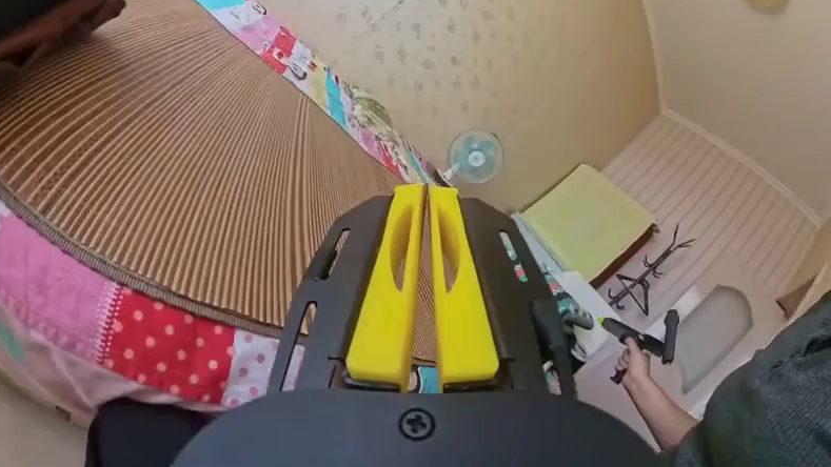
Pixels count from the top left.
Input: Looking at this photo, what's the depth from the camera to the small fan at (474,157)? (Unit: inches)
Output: ~83.8in
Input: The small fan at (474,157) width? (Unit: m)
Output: ~0.393m
